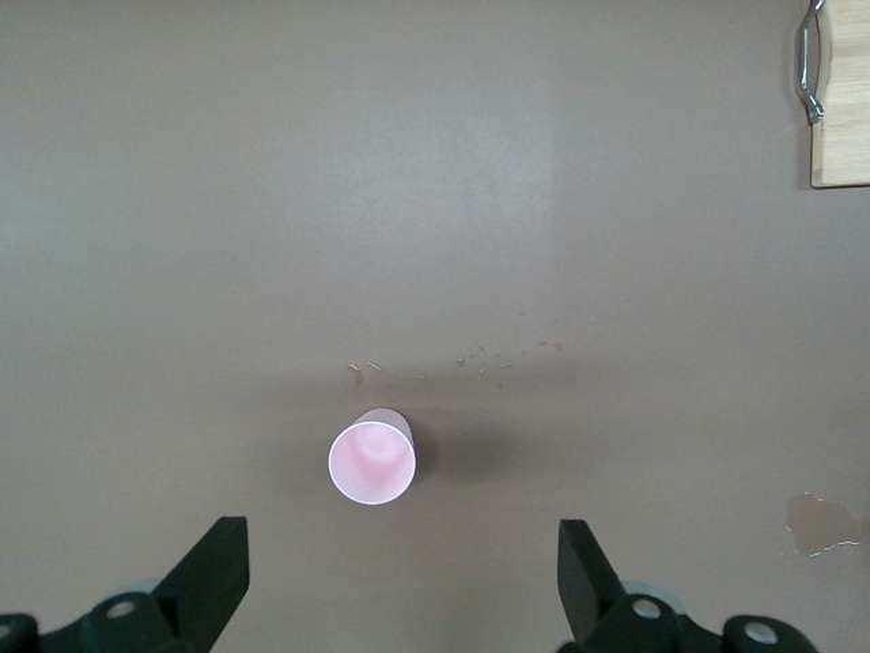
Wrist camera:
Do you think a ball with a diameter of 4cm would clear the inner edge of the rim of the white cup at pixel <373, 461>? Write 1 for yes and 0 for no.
1

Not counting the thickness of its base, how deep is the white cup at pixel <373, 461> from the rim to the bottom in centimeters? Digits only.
7

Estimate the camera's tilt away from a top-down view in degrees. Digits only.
7

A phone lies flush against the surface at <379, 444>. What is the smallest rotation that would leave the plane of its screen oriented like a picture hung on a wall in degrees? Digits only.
83

